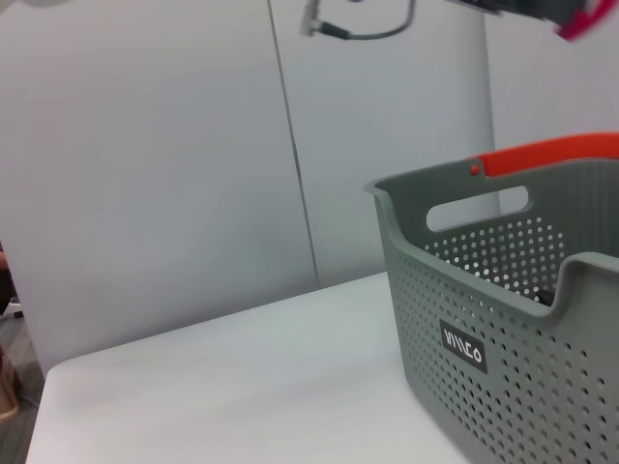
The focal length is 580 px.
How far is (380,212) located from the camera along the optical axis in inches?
18.83

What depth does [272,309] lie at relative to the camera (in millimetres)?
813

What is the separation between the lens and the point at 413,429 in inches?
19.45

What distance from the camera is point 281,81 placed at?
2.670 feet

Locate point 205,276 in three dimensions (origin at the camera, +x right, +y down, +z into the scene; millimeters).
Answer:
(-159, 62, 846)

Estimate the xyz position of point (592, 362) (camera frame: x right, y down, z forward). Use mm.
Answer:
(129, 60, 276)

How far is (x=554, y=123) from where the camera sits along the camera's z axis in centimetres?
74.8

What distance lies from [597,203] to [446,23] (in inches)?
15.76

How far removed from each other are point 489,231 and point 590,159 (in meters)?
0.119

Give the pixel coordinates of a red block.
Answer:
(580,24)

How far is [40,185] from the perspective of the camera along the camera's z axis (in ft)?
2.466

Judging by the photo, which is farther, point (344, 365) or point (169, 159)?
point (169, 159)

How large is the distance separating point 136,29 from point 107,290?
346 mm

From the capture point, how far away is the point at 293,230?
34.27 inches

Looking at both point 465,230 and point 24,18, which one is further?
point 24,18

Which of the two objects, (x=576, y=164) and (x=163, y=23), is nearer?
(x=576, y=164)

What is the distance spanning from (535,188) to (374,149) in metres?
0.328

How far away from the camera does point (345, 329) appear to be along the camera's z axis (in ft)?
2.334
